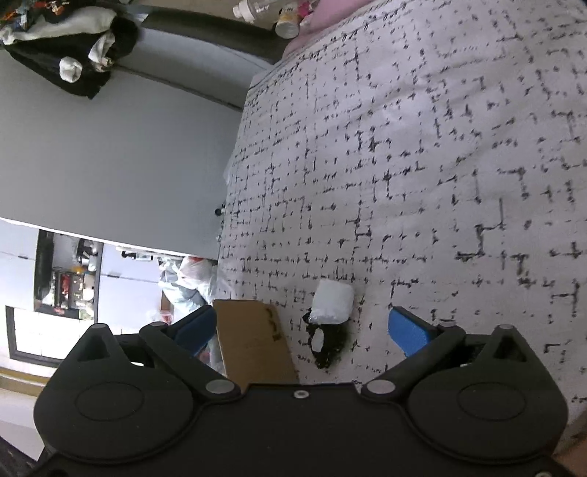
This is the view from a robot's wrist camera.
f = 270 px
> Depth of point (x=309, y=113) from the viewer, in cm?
37.2 cm
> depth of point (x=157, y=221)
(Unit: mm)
1246 mm
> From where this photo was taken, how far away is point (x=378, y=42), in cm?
28.1 cm
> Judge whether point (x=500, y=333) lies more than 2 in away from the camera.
Yes
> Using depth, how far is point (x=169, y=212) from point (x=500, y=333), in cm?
143.7 cm
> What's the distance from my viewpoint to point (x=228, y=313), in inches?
12.8 in
